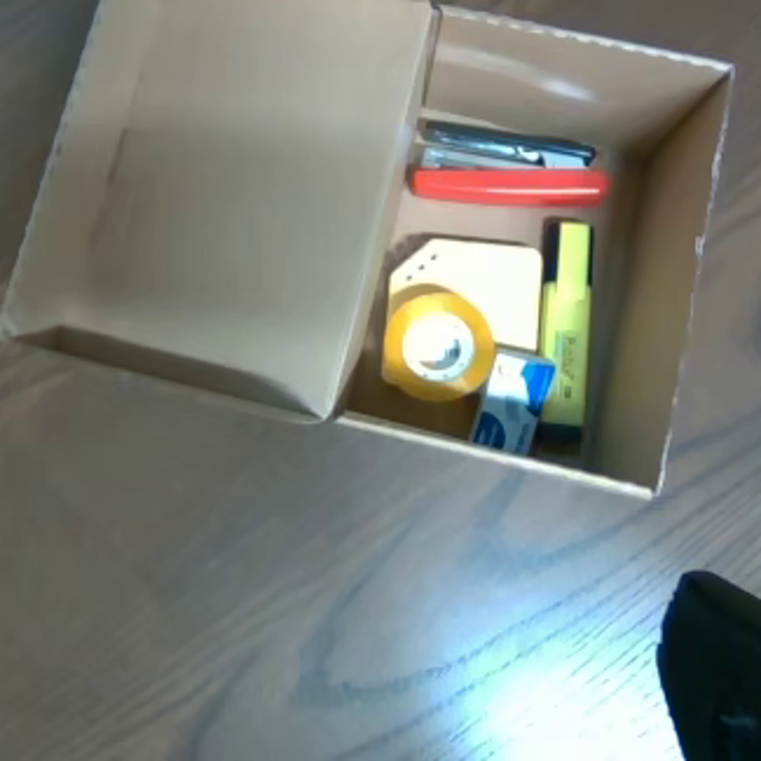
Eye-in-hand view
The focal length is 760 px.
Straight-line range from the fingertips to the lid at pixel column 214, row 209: 10.1 inches.
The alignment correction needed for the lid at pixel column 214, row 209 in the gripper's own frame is 1.5 inches left and 0.9 inches down.
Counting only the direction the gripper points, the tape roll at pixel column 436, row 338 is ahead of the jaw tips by 11.2 inches.
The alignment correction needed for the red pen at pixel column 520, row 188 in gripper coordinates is 4.6 inches right and 1.4 inches down.
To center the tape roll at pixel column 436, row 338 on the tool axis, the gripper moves 2.7 inches right and 4.0 inches down.
